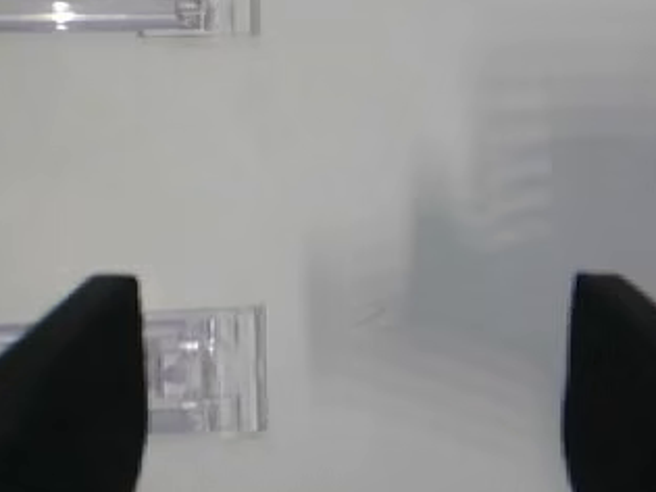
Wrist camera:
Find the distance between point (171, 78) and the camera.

Approx. 0.318 meters.

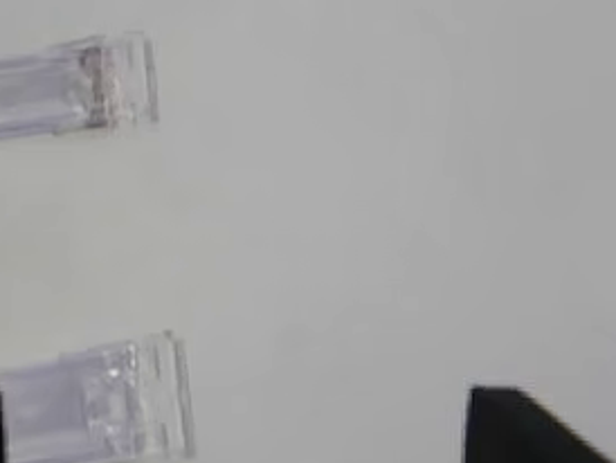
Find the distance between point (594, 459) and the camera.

Approx. 0.100 meters.

